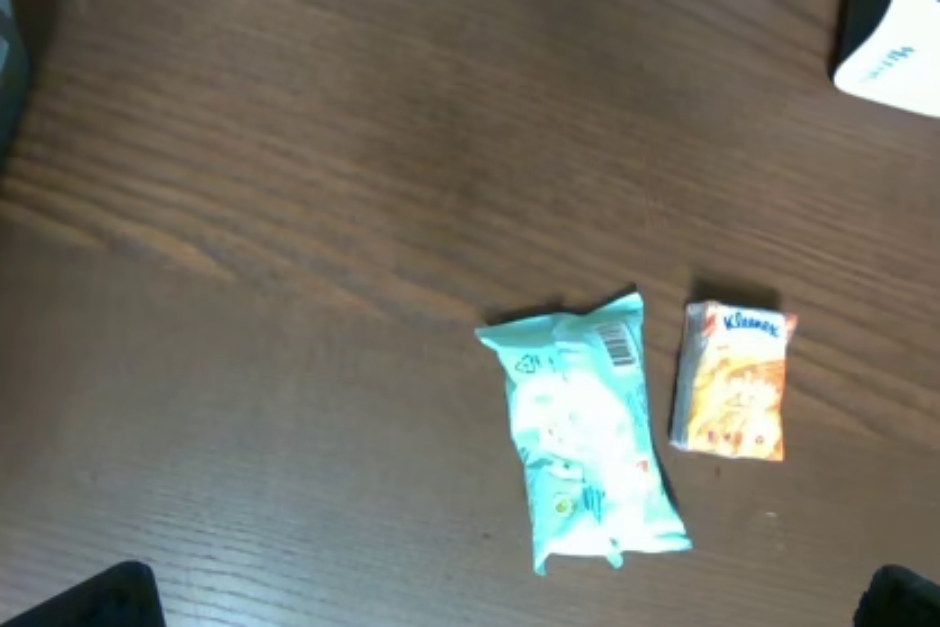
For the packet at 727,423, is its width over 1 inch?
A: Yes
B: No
A
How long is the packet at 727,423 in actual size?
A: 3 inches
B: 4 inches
A
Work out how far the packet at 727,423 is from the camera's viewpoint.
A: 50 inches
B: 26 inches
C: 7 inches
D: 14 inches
D
